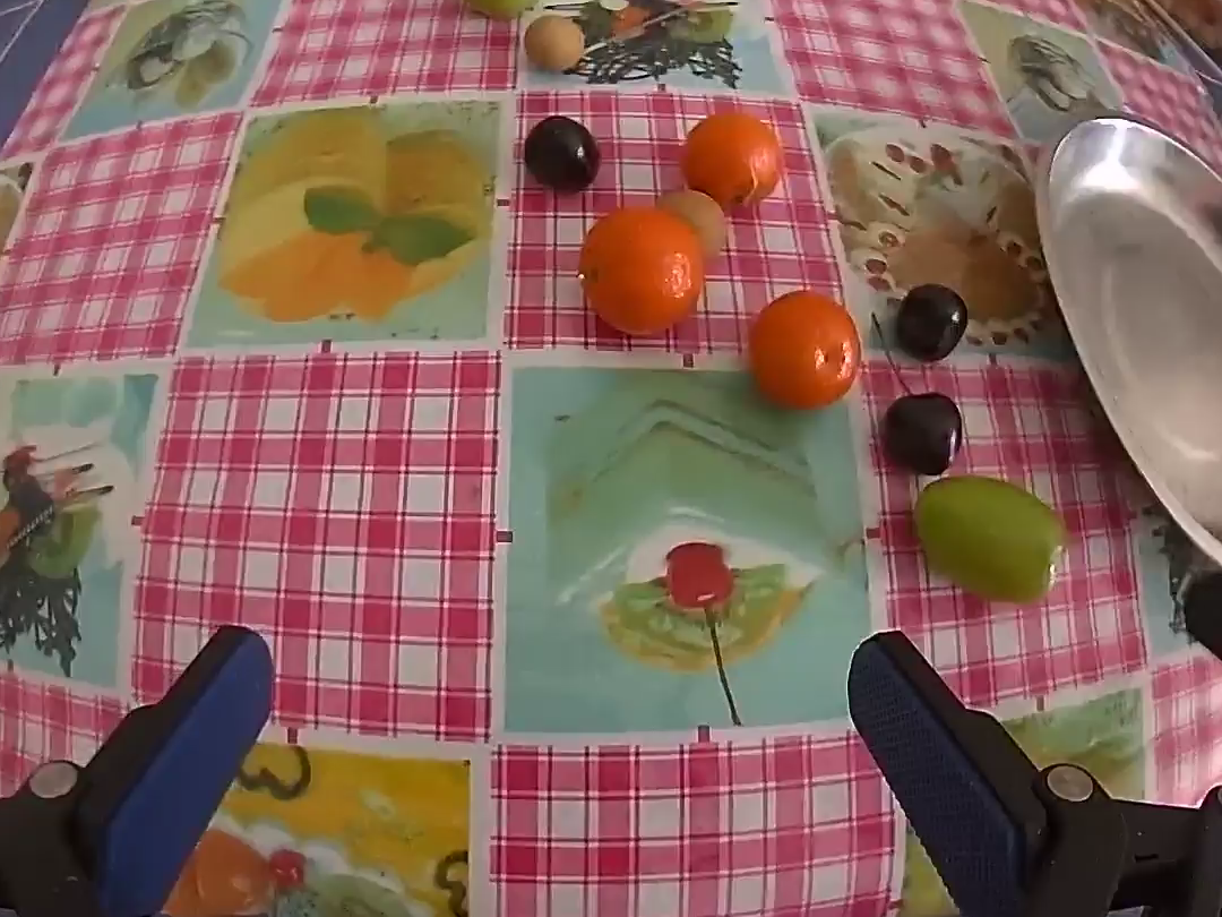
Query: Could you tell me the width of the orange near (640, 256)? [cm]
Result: 3.7 cm.
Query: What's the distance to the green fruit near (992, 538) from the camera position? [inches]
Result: 6.9 in.
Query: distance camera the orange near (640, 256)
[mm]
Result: 199 mm.
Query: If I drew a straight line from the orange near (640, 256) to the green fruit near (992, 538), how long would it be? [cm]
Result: 13.6 cm.
